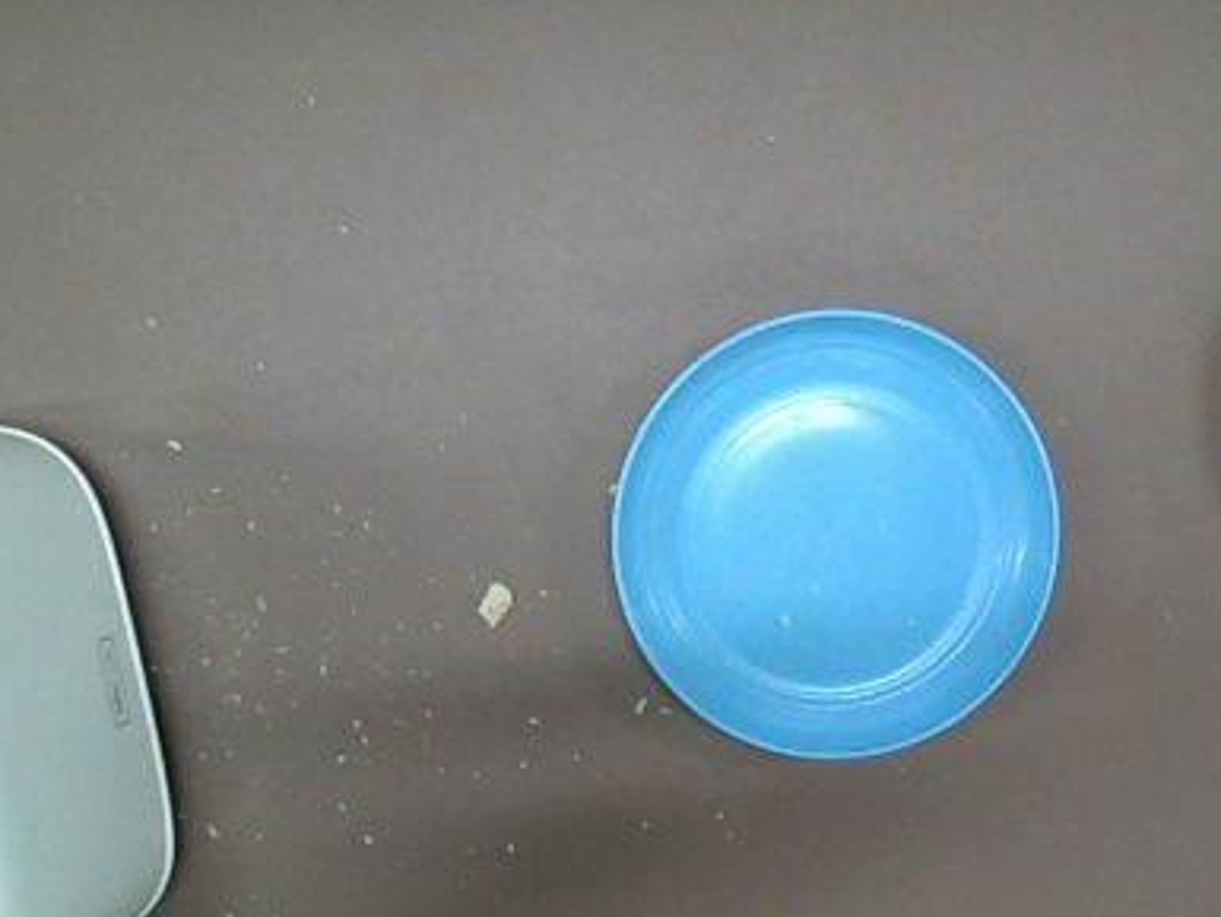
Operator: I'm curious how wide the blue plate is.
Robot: approx. 7.8 inches
